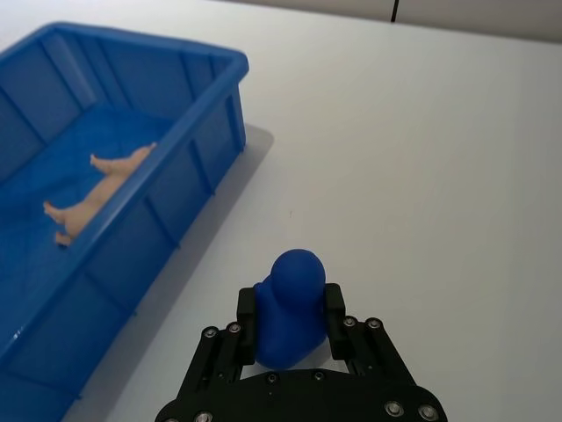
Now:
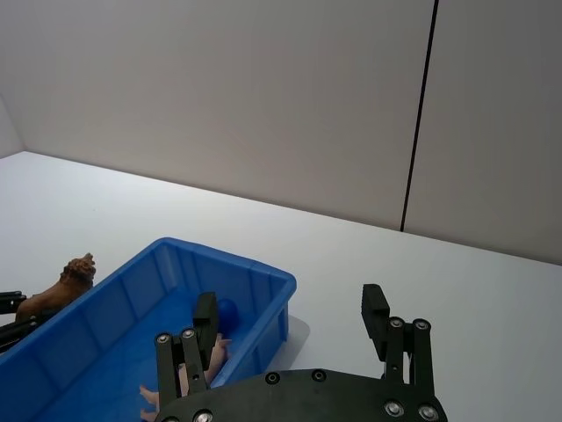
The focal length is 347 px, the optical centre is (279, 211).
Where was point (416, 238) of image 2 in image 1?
[411, 30]
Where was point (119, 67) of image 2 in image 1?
out of view
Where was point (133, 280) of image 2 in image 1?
[16, 83]
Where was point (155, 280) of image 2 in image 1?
[59, 89]
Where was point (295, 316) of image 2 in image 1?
[255, 126]
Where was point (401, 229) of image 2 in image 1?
[393, 20]
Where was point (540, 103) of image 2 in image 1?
out of view
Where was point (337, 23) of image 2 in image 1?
out of view
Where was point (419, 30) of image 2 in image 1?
out of view
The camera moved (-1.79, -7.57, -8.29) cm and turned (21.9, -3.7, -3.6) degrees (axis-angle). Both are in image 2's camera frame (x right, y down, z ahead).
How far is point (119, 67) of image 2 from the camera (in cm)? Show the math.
Same point in image 1: out of view, so can't triangulate
Depth by eye ≈ 62.4 cm
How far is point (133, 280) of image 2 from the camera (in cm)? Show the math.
Same point in image 1: (16, 83)
Lens distortion: small
Corrected for the turn = (16, 83) rotated by (-21.9, 3.7, 3.6) degrees = (69, 210)
Parallax in y = 210 - 280 = -70 px
Pixels from centre = 210 - 211 = -1 px
Depth = (focal length × move down - pixels from centre × move ahead) / parallax = (347 × (-7.57) - (-1) × (-8.29)) / (-70) = (-2626.79 - 8.29) / (-70) = -2635.08 / (-70) = 37.6 cm
